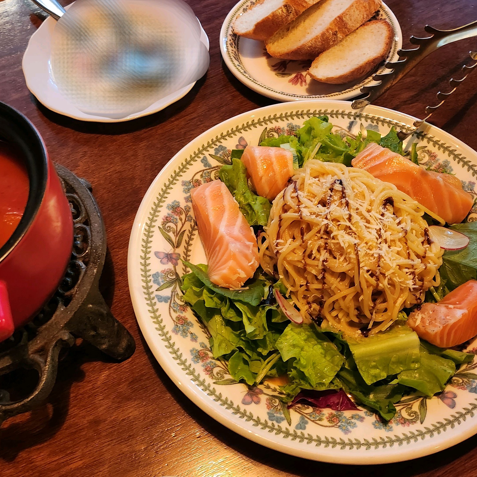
the small white plate located at (50, 91) camera range: 446 mm.
real distance the small white plate located at (50, 91) to the point at (13, 43): 93 mm.
depth order the slice of raw salmon located at (417, 182) vs the cast iron trivet stand located at (21, 346) - farther: The slice of raw salmon.
range to the point at (325, 45): 463 mm.
deeper of the point at (257, 46) and the point at (276, 317): The point at (257, 46).
the point at (13, 43) depth (from camera): 497 mm.
the slice of raw salmon located at (417, 182) to the cast iron trivet stand located at (21, 346) dist: 270 mm.
